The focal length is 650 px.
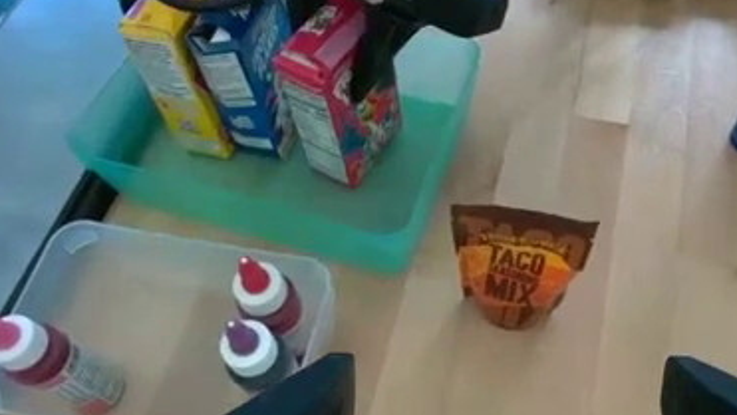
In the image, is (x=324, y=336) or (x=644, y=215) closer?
(x=324, y=336)

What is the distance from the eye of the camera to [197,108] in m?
0.486

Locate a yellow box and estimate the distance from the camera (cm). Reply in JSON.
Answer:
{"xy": [173, 54], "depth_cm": 44.6}

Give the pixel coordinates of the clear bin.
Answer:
(124, 336)

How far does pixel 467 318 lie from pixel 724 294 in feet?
0.598

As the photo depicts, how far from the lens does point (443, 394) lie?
0.410 m

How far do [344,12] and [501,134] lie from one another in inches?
6.59

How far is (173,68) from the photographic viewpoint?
45.6cm

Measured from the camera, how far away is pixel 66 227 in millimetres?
435

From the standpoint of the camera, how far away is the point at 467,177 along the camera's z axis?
50.3 centimetres

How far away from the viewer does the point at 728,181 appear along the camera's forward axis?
0.472 meters

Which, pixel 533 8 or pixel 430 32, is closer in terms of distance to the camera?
pixel 430 32

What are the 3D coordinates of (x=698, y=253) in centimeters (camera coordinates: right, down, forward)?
(24.0, 3.2, 44.2)

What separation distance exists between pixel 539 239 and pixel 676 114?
25.1 cm

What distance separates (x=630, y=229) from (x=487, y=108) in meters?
0.157

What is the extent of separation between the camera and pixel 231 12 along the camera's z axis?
1.438ft

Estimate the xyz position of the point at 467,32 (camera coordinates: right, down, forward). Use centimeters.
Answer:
(5.7, -9.8, 36.8)

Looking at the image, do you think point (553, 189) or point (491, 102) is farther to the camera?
point (491, 102)

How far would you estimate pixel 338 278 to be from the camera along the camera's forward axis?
1.531 feet
